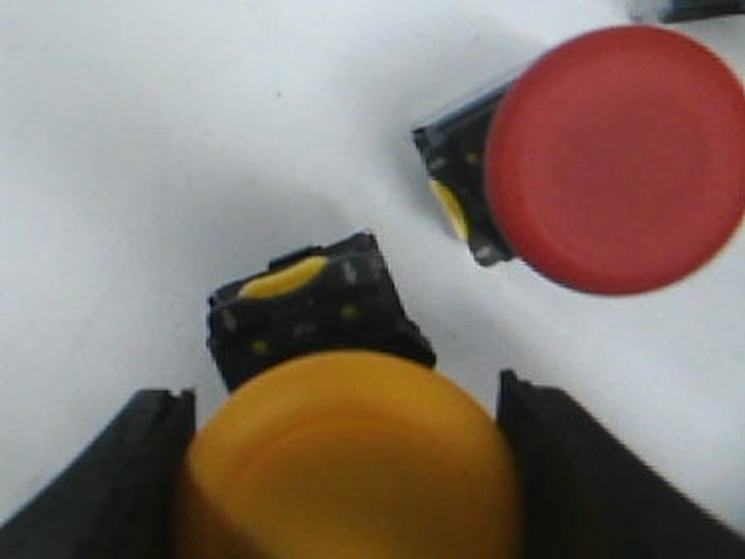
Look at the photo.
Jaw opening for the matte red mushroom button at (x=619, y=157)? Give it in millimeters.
The width across the matte red mushroom button at (x=619, y=157) works out to 37 millimeters.

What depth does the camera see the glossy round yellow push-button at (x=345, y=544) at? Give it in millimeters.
Looking through the camera, the glossy round yellow push-button at (x=345, y=544) is about 106 millimeters away.

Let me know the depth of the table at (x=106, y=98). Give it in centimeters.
Relative to the camera, the table at (x=106, y=98) sits at a depth of 20.2 centimeters.

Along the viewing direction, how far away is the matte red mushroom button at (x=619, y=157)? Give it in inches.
Along the camera's viewing axis, the matte red mushroom button at (x=619, y=157) is 5.3 inches out.

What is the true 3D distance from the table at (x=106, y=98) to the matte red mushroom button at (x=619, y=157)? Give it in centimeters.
Taking depth into account, the table at (x=106, y=98) and the matte red mushroom button at (x=619, y=157) are 11.2 centimeters apart.

